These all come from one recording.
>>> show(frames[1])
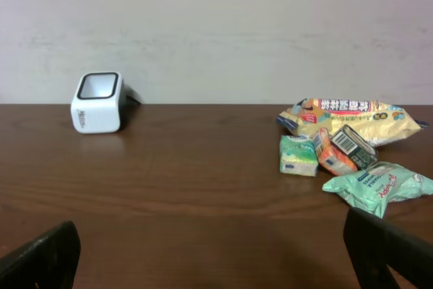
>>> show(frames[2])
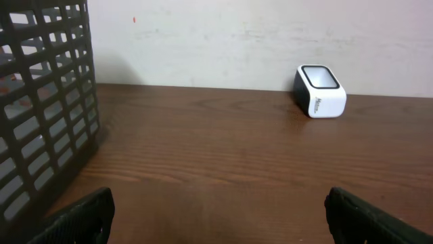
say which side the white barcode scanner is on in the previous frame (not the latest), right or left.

left

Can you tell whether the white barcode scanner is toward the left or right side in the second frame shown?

right

